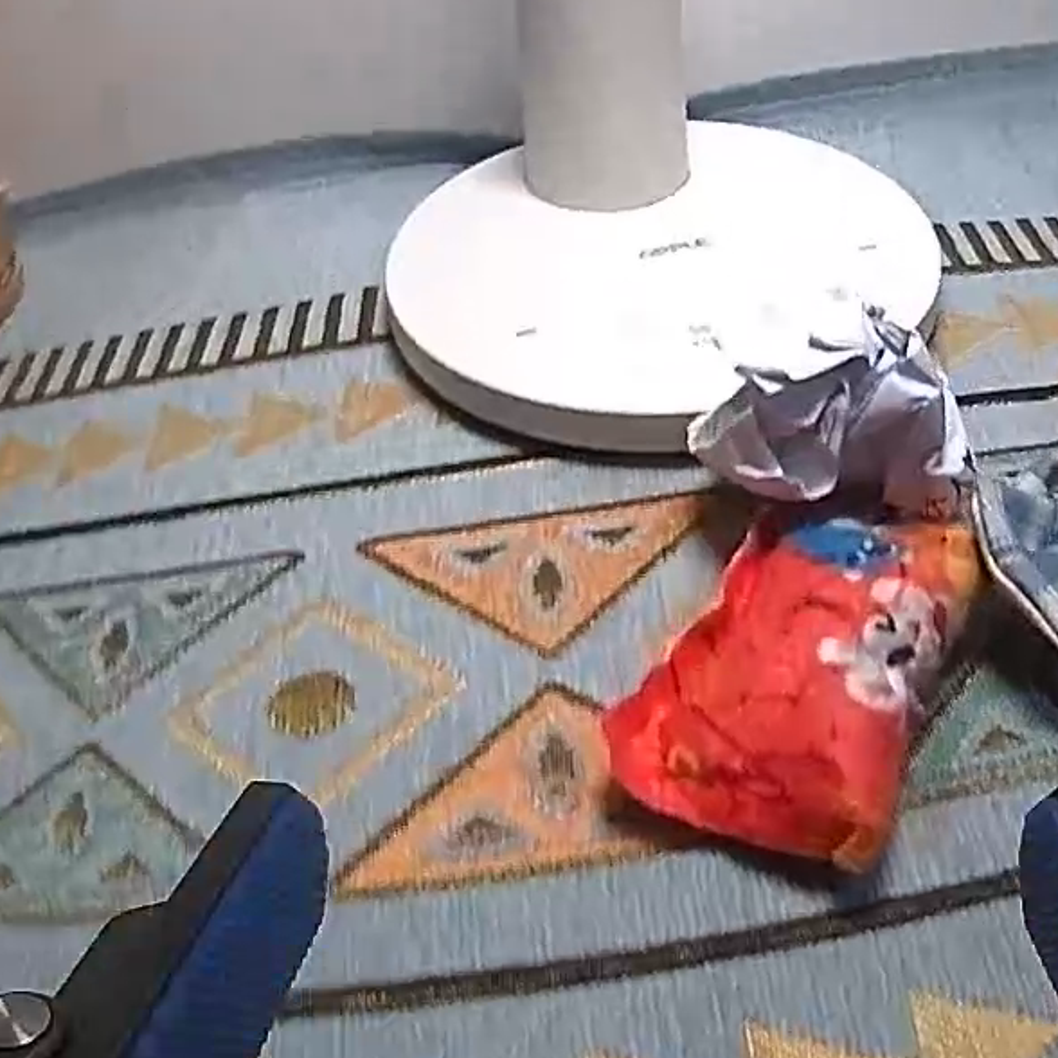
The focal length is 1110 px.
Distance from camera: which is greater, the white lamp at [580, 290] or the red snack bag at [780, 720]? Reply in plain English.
The white lamp is farther.
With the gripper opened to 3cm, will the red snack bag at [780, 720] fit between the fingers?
No
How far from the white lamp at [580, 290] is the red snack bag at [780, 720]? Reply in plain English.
Roughly 14.7cm.
